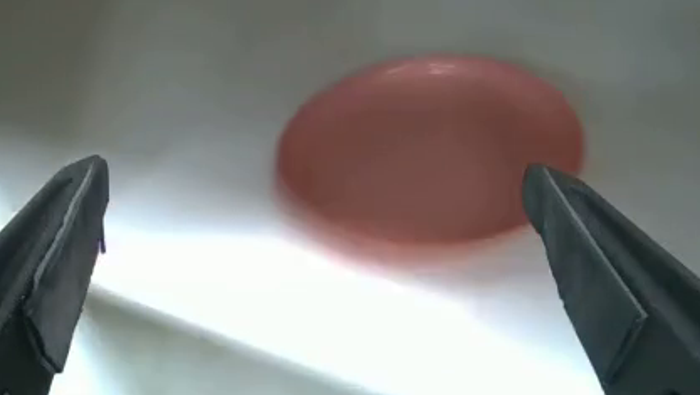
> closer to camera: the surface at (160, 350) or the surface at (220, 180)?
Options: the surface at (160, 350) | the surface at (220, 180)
the surface at (160, 350)
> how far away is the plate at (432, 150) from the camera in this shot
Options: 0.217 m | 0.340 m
0.340 m
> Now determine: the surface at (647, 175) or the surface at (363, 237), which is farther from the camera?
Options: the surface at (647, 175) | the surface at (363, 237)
the surface at (647, 175)
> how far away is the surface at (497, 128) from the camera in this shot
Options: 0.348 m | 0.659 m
0.348 m
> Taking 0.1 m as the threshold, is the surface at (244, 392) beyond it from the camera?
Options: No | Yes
Yes
